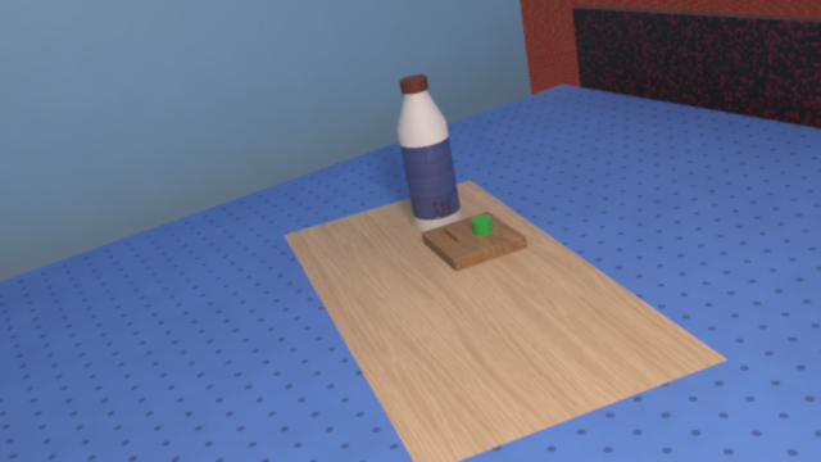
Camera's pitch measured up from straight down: 67°
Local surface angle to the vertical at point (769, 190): 90°
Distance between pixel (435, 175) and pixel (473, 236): 9 cm
